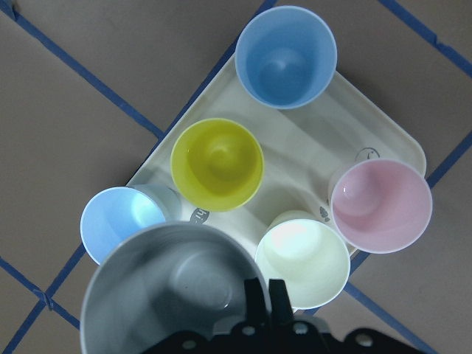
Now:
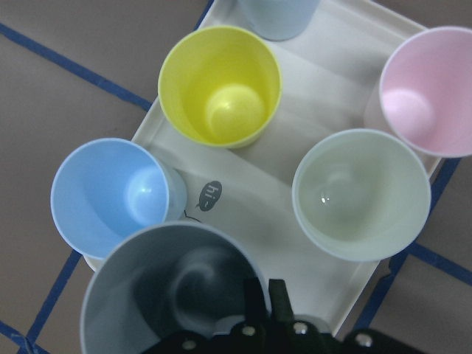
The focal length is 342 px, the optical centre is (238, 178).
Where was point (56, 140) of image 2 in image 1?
[80, 147]
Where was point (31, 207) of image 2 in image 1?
[55, 197]
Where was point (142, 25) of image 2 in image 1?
[164, 62]
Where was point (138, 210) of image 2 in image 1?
[141, 217]
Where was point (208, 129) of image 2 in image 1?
[206, 166]
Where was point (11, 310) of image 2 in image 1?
[34, 272]
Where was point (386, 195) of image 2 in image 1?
[329, 252]
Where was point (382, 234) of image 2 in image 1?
[317, 283]
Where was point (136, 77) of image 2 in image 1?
[152, 107]
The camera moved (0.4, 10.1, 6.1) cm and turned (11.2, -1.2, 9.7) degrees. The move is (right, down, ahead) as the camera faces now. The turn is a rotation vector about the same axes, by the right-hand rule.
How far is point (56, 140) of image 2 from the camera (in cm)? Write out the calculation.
In image 1: (80, 147)
Lens distortion: small
With the camera's turn undone = (80, 147) rotated by (-11.2, 1.2, -9.7) degrees = (90, 240)
Disparity in y = 240 − 140 = 100 px
Pixels from centre = 240 − 178 = 62 px
Depth = (focal length × move down − pixels from centre × move ahead) ÷ disparity = (342 × 10.1 − 62 × 6.1) ÷ 100 = (3454.2 − 378.2) ÷ 100 = 3076 ÷ 100 = 30.8 cm
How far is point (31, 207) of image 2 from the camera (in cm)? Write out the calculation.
In image 1: (55, 197)
Lens distortion: small
With the camera's turn undone = (55, 197) rotated by (-11.2, 1.2, -9.7) degrees = (69, 296)
Disparity in y = 296 − 207 = 89 px
Pixels from centre = 296 − 178 = 118 px
Depth = (focal length × move down − pixels from centre × move ahead) ÷ disparity = (342 × 10.1 − 118 × 6.1) ÷ 89 = (3454.2 − 719.8) ÷ 89 = 2734.4 ÷ 89 = 30.7 cm
